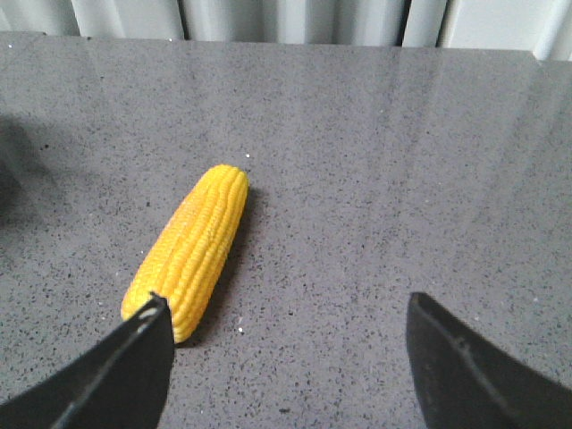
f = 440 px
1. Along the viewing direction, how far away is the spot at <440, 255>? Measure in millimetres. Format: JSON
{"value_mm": 353}
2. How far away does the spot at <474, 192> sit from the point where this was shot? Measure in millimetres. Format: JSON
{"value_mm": 404}
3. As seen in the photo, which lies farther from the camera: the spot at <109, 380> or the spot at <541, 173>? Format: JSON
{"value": "spot at <541, 173>"}
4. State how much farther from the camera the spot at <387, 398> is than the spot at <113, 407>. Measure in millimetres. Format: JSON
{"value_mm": 192}
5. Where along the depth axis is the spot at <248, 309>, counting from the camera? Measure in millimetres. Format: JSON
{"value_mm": 318}
